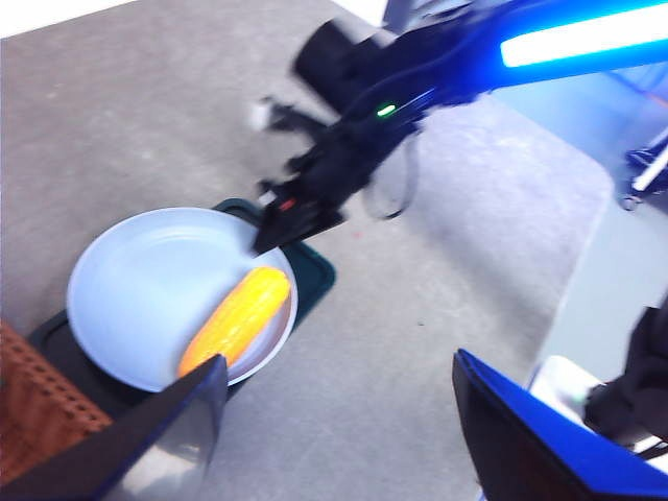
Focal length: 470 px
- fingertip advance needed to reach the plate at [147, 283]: 33.1 centimeters
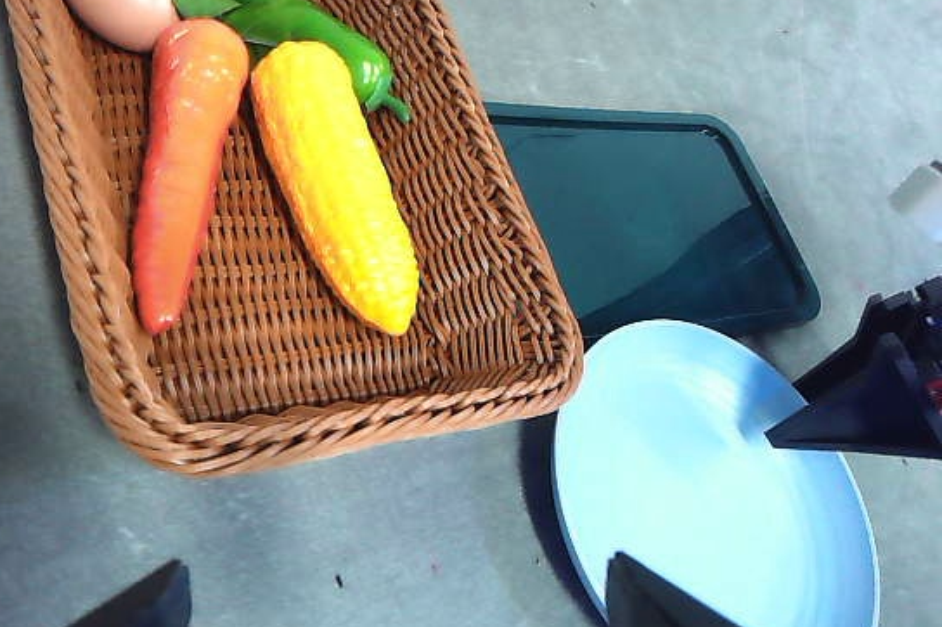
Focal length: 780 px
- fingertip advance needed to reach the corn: 23.0 centimeters
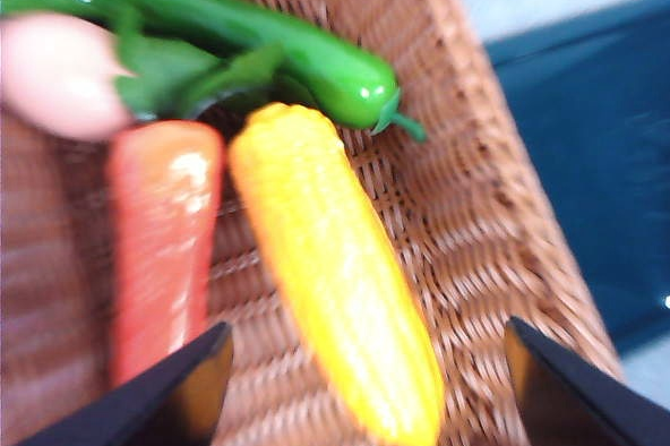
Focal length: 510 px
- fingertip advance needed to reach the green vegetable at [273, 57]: 11.0 centimeters
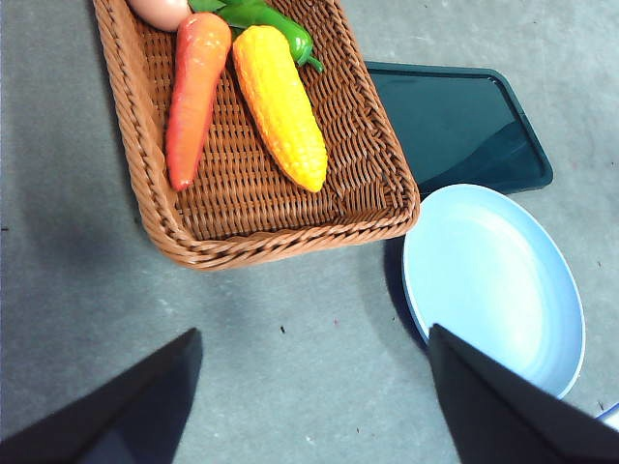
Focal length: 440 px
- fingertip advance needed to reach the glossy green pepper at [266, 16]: 30.2 centimeters
